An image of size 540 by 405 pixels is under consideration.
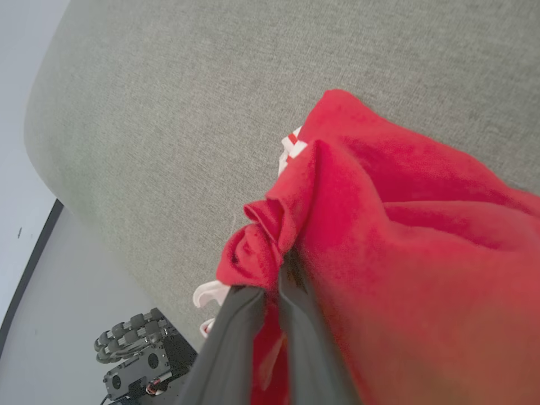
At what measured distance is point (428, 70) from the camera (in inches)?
5.45

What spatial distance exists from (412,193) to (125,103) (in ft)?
0.810

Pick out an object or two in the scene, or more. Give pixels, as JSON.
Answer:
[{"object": "garment", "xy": [414, 224]}]

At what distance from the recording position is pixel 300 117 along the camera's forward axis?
0.165 meters

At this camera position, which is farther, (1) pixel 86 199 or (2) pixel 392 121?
(1) pixel 86 199

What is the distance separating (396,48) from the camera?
0.483 feet

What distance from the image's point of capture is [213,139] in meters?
0.194

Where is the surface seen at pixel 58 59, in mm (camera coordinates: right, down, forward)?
(-258, -174, 325)

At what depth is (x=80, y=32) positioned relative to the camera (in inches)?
12.28

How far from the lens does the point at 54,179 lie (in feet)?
0.986

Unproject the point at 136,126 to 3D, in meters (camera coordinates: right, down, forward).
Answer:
(-0.115, -0.065, 0.237)

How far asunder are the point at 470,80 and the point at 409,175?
5.5cm

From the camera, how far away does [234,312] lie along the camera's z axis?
7.1cm

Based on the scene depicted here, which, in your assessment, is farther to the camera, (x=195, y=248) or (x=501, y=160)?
(x=195, y=248)

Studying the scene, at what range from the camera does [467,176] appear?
0.390 feet

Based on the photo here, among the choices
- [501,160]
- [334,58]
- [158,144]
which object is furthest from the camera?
[158,144]

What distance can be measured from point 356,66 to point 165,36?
0.576 feet
